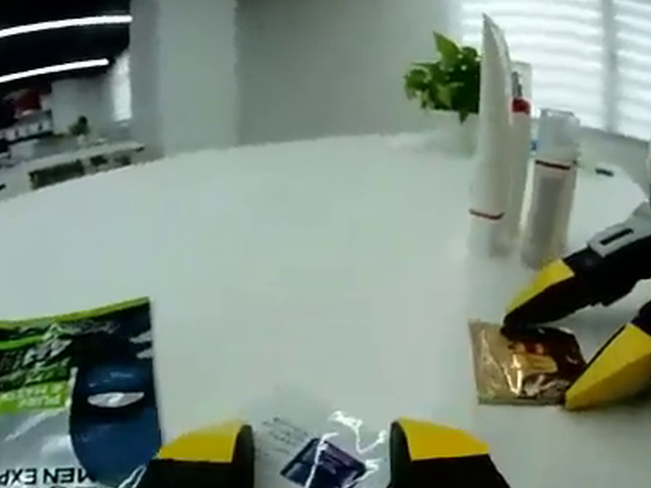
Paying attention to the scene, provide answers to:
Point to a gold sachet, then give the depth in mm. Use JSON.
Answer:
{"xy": [521, 362], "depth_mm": 150}

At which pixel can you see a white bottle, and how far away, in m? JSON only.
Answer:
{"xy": [550, 187], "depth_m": 0.224}

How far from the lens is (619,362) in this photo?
108 mm

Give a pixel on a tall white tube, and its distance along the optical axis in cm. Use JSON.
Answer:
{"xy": [490, 134], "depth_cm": 24.2}

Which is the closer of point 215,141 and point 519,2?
point 519,2

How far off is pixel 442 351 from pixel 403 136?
1.488 metres

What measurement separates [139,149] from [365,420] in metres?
2.477

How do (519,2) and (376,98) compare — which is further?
(376,98)

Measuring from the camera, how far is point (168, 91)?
7.720 feet

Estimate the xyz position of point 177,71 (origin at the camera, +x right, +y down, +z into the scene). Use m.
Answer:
(-1.098, -1.314, 2.350)

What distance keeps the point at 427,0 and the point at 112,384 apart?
294.5 centimetres

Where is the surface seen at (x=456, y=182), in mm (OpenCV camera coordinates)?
(216, -103, 568)

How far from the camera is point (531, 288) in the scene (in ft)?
0.588

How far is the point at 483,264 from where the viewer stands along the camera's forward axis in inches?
10.21

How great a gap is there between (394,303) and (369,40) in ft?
9.767

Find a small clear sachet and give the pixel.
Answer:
(312, 487)

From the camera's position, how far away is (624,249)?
157 mm

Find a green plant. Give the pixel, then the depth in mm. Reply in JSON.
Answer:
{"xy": [444, 81], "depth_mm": 963}

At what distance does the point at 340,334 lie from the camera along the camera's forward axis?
17.9 cm

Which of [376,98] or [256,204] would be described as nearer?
[256,204]

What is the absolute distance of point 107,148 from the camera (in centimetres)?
210.9

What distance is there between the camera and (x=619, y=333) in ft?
0.387
